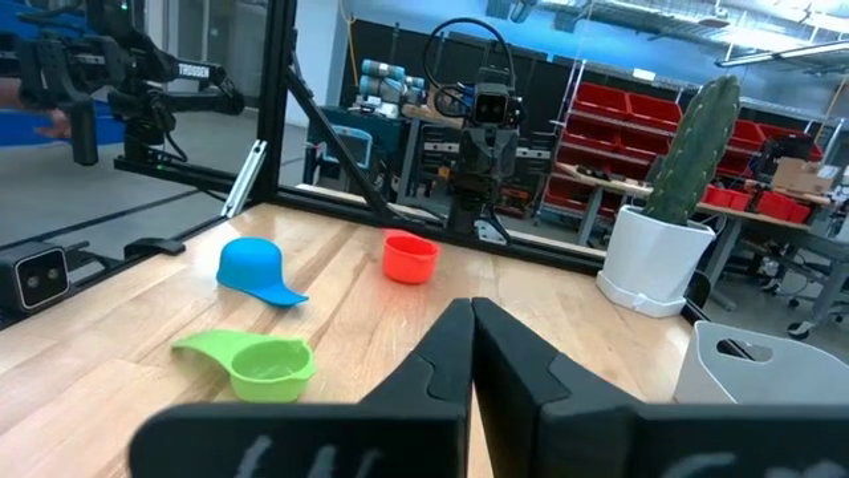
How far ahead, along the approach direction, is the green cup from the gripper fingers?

Roughly 18.9 cm.

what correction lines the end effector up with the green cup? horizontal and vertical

Left by 13.6 cm, down by 15.7 cm.

